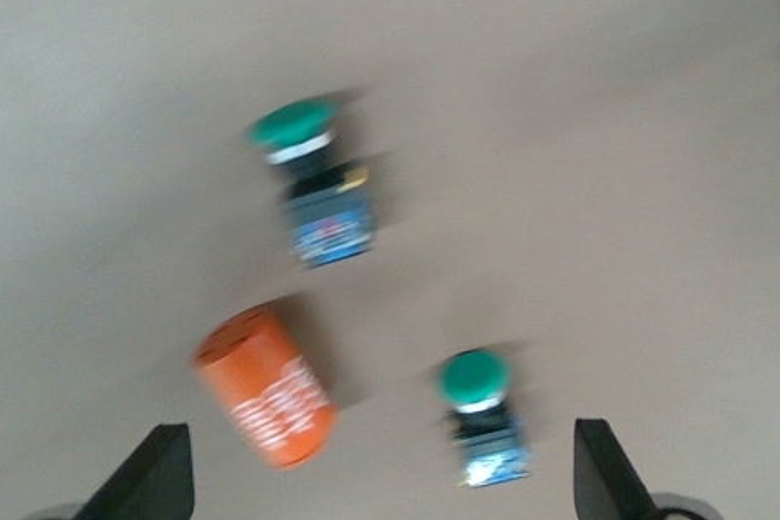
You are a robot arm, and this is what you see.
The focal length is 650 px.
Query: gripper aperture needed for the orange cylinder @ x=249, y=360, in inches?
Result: 1.9
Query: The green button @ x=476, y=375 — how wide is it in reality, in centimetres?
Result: 3.9
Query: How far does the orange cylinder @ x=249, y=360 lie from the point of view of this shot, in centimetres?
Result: 33.7
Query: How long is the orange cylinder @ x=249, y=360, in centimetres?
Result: 8.7
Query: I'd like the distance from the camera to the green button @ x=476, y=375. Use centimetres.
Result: 36.6
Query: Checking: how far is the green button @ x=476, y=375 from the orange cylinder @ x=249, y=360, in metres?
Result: 0.125
